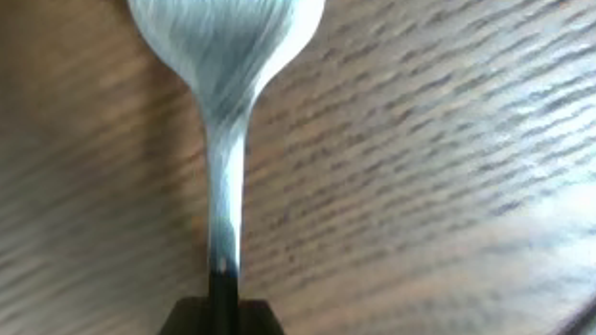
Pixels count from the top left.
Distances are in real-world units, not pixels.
1. So how far is the point at (146, 136) from the point at (238, 234)? No need to be exact.
It's about 2 cm.
2. depth of the point at (173, 318)
No need to be exact.
About 9 cm from the camera.
3. Which lies at the greater depth: the point at (146, 136) or the point at (504, 245)?
The point at (504, 245) is the more distant one.
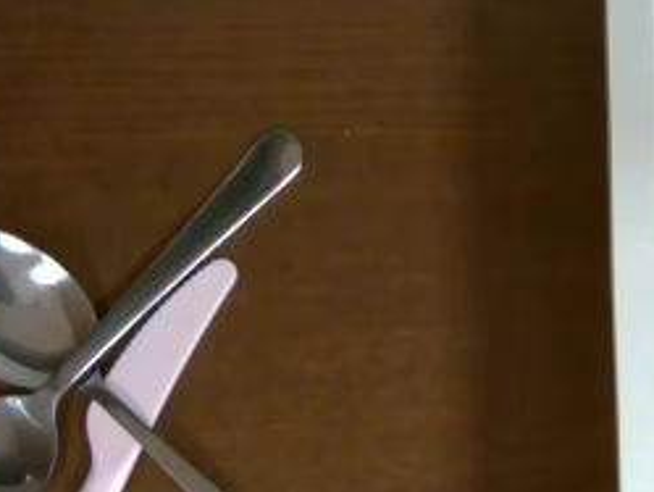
4. So how far is the point at (242, 38) from the point at (479, 138)? No need to be exact.
It's about 10 cm.
5. depth of the point at (242, 38)
No need to be exact.
About 34 cm from the camera.
